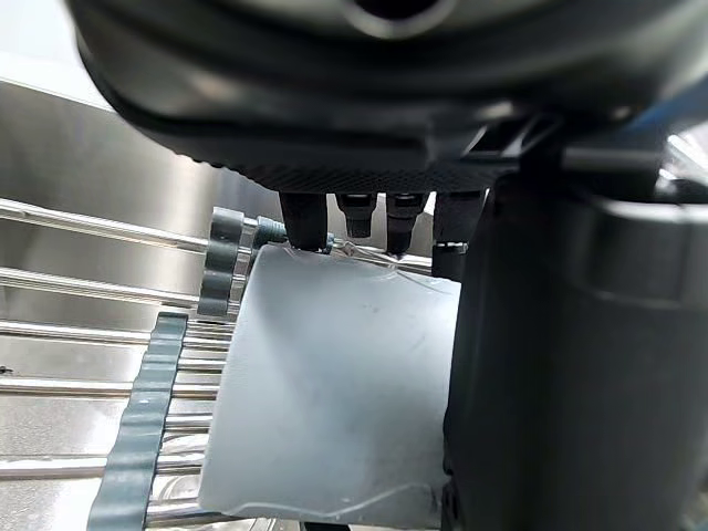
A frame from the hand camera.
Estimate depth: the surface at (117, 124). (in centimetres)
26.9 centimetres
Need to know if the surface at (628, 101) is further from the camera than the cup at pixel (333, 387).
No
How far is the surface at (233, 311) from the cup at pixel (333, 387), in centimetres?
8.8 centimetres
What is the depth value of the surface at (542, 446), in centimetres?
5.2 centimetres
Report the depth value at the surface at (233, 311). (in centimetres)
15.3 centimetres
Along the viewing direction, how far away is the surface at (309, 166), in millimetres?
66 millimetres
